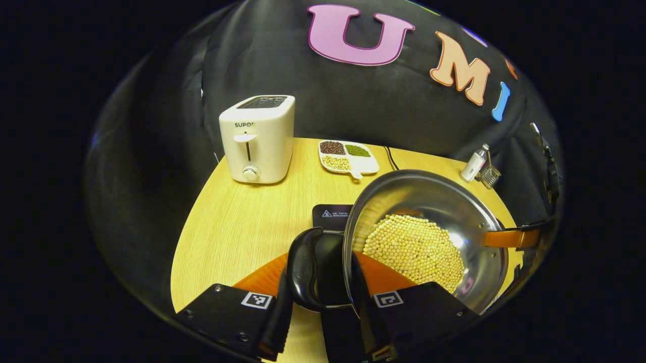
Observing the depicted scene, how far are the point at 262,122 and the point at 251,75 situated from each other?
28.3cm

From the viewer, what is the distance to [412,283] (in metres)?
0.072

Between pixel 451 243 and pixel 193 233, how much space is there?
1.434ft

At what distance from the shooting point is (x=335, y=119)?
0.454m

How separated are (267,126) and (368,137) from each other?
386 millimetres

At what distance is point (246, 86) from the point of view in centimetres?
34.1

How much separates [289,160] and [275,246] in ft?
0.714

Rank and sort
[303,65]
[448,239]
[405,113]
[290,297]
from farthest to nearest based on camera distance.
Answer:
[405,113], [303,65], [448,239], [290,297]

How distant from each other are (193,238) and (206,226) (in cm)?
3.9

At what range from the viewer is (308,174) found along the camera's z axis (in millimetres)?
362

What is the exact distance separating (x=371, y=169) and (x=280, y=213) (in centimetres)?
25.2

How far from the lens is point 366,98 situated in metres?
0.399

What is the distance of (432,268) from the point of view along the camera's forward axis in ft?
0.513

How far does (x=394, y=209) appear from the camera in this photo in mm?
216

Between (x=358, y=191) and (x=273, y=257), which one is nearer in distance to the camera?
(x=273, y=257)

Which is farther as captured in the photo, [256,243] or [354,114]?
[354,114]

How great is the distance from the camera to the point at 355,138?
514 millimetres

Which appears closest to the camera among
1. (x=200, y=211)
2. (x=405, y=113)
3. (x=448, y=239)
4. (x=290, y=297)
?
(x=290, y=297)

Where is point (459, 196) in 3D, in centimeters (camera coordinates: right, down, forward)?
(21.9, 2.2, 19.0)

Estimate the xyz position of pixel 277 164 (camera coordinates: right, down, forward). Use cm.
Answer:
(-8.3, -4.3, 28.5)

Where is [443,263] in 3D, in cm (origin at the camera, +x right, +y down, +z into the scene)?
(17.8, 13.4, 16.0)

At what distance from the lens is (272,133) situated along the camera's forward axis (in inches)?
9.23

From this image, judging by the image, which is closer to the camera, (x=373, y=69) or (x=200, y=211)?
(x=200, y=211)
